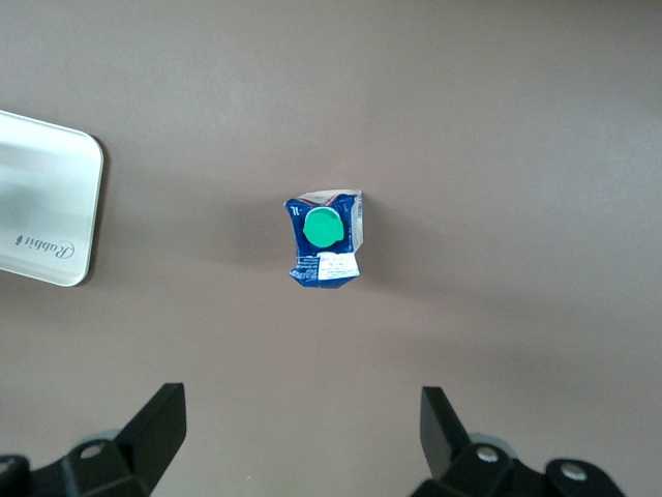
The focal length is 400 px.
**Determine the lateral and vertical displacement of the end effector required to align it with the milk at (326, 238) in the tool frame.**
Right 0.6 cm, then up 4.9 cm

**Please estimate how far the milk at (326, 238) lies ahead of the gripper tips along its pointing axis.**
~17.9 cm

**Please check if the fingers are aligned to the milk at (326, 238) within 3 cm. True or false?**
False

